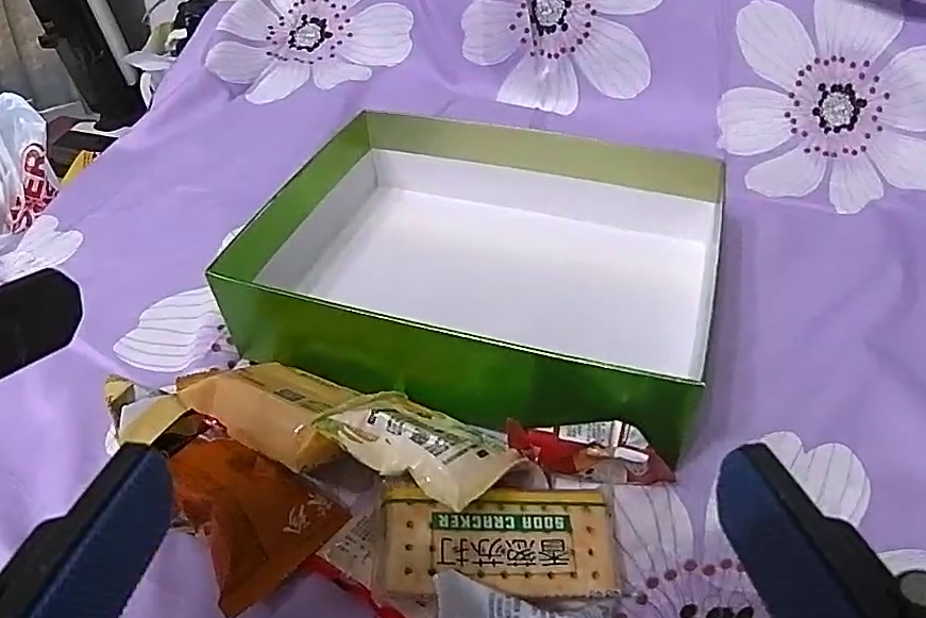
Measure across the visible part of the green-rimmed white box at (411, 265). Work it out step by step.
Real span: about 29.5 cm
Edges: (234, 237), (710, 312)
Span in the image = sqrt((710 - 234)^2 + (312 - 237)^2) = 482 px
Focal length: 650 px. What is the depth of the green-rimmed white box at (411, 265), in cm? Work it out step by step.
Depth = focal length * real span / span in the image = 650 * 29.5 / 482 = 39.8 cm
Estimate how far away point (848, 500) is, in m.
0.273
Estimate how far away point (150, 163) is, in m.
0.570
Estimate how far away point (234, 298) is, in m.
0.345
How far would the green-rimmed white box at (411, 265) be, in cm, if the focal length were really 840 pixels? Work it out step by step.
Depth = focal length * real span / span in the image = 840 * 29.5 / 482 = 51.4 cm
